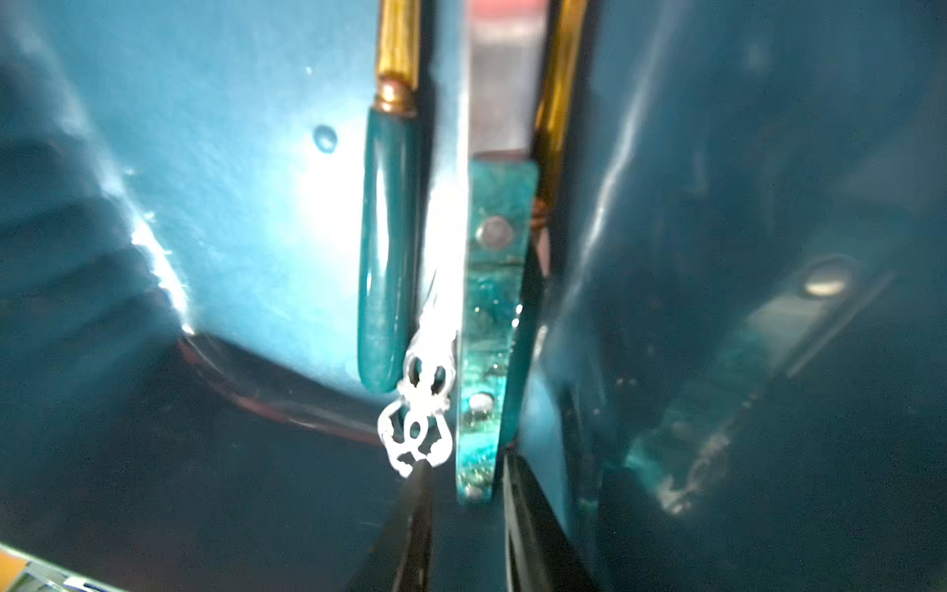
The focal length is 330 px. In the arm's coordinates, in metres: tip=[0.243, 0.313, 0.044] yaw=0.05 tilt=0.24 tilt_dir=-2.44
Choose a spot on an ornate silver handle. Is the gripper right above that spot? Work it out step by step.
Ornate silver handle: pixel (415, 425)
Going straight down, the gripper lands at: (471, 467)
Gap right in the image ≈ -0.021 m
Gap up in the image ≈ 0.000 m
Image right, in the arm's axes = (cos(yaw), sin(yaw)) = (cos(0.05), sin(0.05)) = (0.999, 0.050)
Image up, in the arm's axes = (-sin(yaw), cos(yaw)) = (-0.050, 0.999)
Move = gap right × image right + gap up × image up = -0.021 × (0.999, 0.050) + 0.000 × (-0.050, 0.999) = (-0.021, -0.001) m
New position = tip + move = (0.243, 0.313) + (-0.021, -0.001) = (0.222, 0.312) m
Length of the move = √((-0.021)² + (-0.001)²) = 0.021 m
Lined up (within 0.02 m)? 0.021 ≥ 0.02, so no
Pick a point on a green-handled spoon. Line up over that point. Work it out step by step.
Green-handled spoon: pixel (384, 267)
Going straight down, the gripper lands at: (471, 467)
Gap right in the image ≈ -0.024 m
Gap up in the image ≈ 0.054 m
Image right, in the arm's axes = (cos(yaw), sin(yaw)) = (cos(0.05), sin(0.05)) = (0.999, 0.050)
Image up, in the arm's axes = (-sin(yaw), cos(yaw)) = (-0.050, 0.999)
Move = gap right × image right + gap up × image up = -0.024 × (0.999, 0.050) + 0.054 × (-0.050, 0.999) = (-0.027, 0.053) m
New position = tip + move = (0.243, 0.313) + (-0.027, 0.053) = (0.216, 0.366) m
Length of the move = √((-0.027)² + 0.053²) = 0.059 m
Already lined up (within 0.02 m)? 0.059 ≥ 0.02, so no
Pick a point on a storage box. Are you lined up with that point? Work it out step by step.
Storage box: pixel (230, 204)
Going straight down, the gripper lands at: (471, 467)
Gap right in the image ≈ -0.072 m
Gap up in the image ≈ 0.063 m
Image right, in the arm's axes = (cos(yaw), sin(yaw)) = (cos(0.05), sin(0.05)) = (0.999, 0.050)
Image up, in the arm's axes = (-sin(yaw), cos(yaw)) = (-0.050, 0.999)
Move = gap right × image right + gap up × image up = -0.072 × (0.999, 0.050) + 0.063 × (-0.050, 0.999) = (-0.075, 0.059) m
New position = tip + move = (0.243, 0.313) + (-0.075, 0.059) = (0.168, 0.372) m
Length of the move = √((-0.075)² + 0.059²) = 0.095 m
Lined up (within 0.02 m)? 0.095 ≥ 0.02, so no
